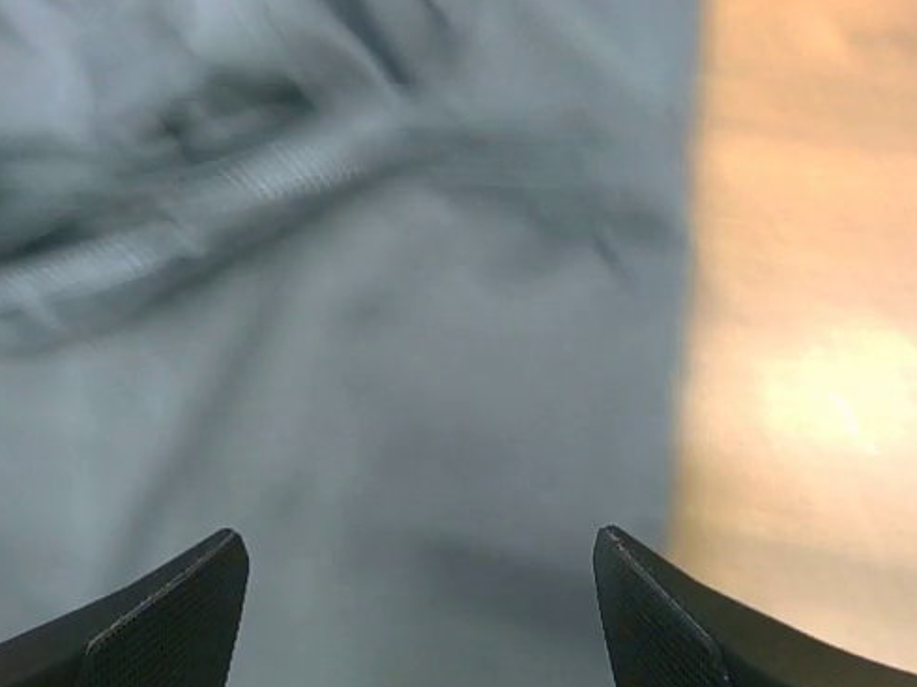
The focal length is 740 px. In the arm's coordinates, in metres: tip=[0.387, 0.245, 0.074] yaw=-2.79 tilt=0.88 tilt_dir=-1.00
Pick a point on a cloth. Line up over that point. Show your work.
Cloth: pixel (313, 276)
Spot straight below the gripper: (474, 517)
Error right in the picture ≈ -0.046 m
Error up in the picture ≈ 0.069 m
Picture right, in the arm's axes = (cos(yaw), sin(yaw)) = (cos(-2.79), sin(-2.79)) = (-0.939, -0.344)
Picture up, in the arm's axes = (-sin(yaw), cos(yaw)) = (0.344, -0.939)
Move = error right × picture right + error up × picture up = -0.046 × (-0.939, -0.344) + 0.069 × (0.344, -0.939) = (0.067, -0.049) m
Target = tip + move = (0.387, 0.245) + (0.067, -0.049) = (0.454, 0.196) m
Distance to move = √(0.067² + (-0.049)²) = 0.083 m
Lined up before moving (within 0.02 m)? 0.083 ≥ 0.02, so no
